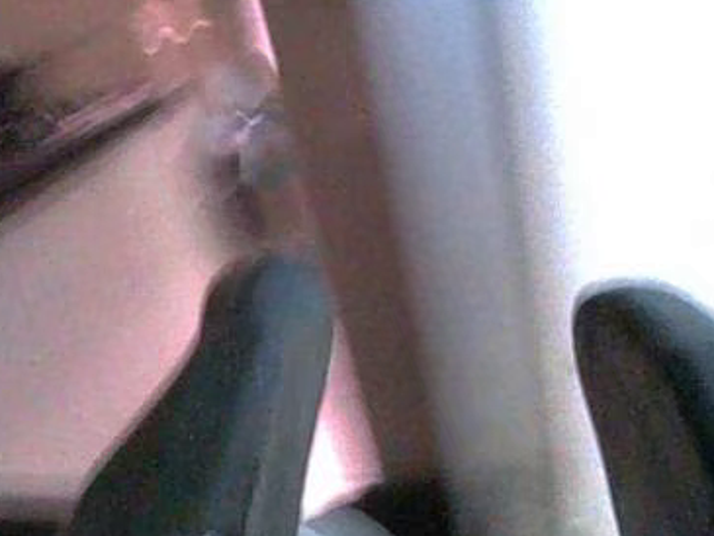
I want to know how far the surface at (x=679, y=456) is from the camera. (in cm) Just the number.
7.1

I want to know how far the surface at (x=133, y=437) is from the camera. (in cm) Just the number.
6.7

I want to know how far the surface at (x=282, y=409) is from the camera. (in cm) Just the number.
7.4

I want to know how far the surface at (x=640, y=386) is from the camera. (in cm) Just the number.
8.1

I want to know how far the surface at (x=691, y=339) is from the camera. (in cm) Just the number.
7.8

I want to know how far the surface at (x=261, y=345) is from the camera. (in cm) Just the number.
7.6

